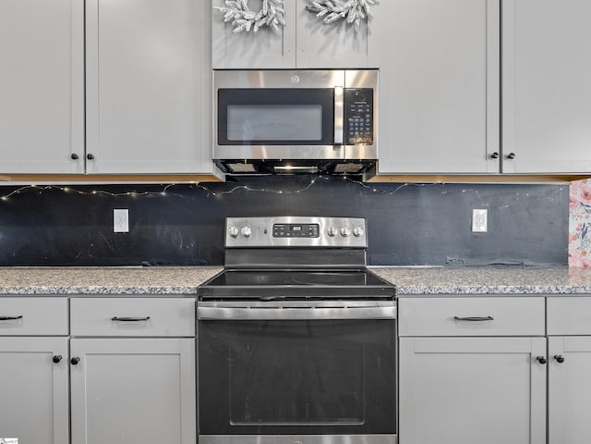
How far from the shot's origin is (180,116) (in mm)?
1732

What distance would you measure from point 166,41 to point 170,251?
102cm

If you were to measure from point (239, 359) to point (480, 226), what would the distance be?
1.42 m

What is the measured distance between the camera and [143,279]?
5.32 ft

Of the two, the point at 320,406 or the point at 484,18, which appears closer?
the point at 320,406

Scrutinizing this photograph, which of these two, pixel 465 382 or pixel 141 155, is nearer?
pixel 465 382

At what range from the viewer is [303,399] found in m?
1.45

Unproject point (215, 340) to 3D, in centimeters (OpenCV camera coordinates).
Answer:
(-30, 44, 145)

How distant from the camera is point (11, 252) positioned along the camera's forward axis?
2074mm

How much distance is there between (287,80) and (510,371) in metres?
1.47

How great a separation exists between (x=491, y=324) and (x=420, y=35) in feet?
4.06

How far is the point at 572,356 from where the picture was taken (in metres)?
1.47

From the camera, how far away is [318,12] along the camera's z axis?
1687mm

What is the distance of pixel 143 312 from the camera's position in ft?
4.81

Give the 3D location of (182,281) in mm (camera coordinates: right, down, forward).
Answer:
(-458, 241, 1581)

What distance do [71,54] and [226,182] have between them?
89 cm

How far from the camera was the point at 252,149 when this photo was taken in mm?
1709

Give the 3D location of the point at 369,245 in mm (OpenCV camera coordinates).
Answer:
(394, 125, 2068)

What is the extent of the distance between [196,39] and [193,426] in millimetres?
1598

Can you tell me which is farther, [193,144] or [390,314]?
[193,144]

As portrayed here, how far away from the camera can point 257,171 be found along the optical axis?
2025mm
